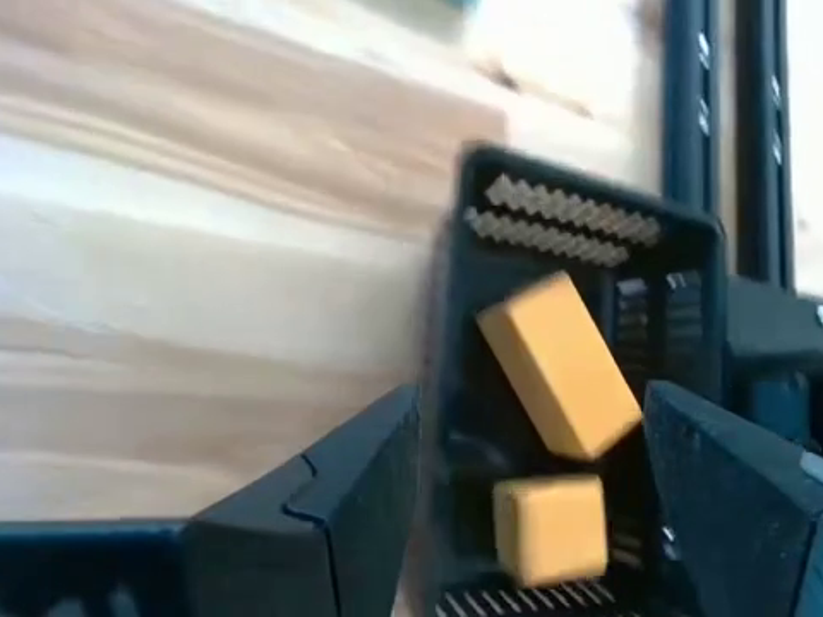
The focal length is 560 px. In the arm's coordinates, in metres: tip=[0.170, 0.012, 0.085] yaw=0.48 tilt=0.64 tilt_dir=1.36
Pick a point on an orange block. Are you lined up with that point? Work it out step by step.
Orange block: pixel (539, 328)
Going straight down, the gripper lands at: (391, 392)
Offset right in the picture ≈ 0.045 m
Offset up in the picture ≈ 0.023 m
Picture right, in the arm's axes = (cos(yaw), sin(yaw)) = (cos(0.48), sin(0.48)) = (0.887, 0.462)
Picture up, in the arm's axes = (-sin(yaw), cos(yaw)) = (-0.462, 0.887)
Move = offset right × picture right + offset up × picture up = 0.045 × (0.887, 0.462) + 0.023 × (-0.462, 0.887) = (0.029, 0.041) m
Goal = tip + move = (0.170, 0.012) + (0.029, 0.041) = (0.199, 0.053) m
Distance to move = √(0.029² + 0.041²) = 0.050 m
Lined up (within 0.02 m)? 0.050 ≥ 0.02, so no
